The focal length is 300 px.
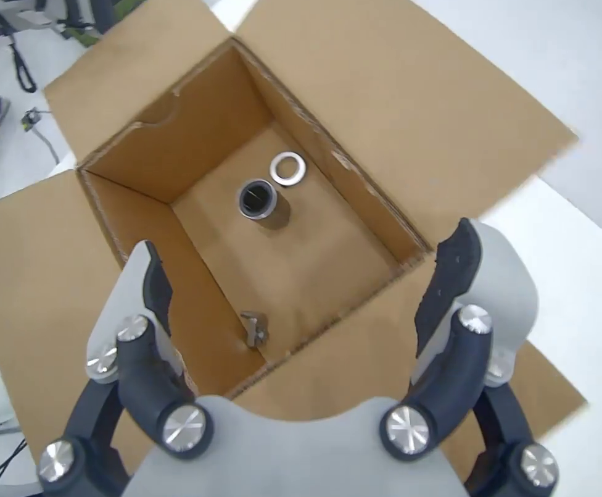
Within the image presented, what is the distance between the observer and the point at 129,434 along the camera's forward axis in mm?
236

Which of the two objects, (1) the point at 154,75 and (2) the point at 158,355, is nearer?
(2) the point at 158,355

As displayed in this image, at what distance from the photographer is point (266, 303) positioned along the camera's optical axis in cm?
41.3

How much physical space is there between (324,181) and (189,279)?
8.78 inches

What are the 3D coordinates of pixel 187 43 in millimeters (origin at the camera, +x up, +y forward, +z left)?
(229, 306, 129)

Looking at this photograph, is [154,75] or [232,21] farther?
[232,21]

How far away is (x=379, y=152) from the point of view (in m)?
0.230

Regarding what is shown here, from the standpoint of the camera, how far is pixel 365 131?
234 millimetres

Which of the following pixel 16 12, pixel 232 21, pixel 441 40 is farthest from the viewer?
pixel 232 21

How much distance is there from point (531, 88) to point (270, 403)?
133.5 centimetres

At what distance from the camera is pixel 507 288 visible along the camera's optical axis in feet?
0.255

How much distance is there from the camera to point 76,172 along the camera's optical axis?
0.326 m

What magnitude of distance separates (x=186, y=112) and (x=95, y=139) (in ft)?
0.347

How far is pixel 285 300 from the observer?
0.406 metres

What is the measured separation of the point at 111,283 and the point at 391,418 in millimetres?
300

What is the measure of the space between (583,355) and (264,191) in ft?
1.397

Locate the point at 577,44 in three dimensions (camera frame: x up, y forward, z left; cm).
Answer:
(77.5, 93.4, -106.1)

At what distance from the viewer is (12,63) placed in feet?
5.047

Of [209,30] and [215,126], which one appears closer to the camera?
[209,30]

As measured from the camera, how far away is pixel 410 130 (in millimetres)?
218

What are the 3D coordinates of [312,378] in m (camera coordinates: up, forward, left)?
(-0.096, 0.221, -0.007)

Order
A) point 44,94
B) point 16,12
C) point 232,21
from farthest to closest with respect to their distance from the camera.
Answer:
point 232,21 > point 44,94 > point 16,12

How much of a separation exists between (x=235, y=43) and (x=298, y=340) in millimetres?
360
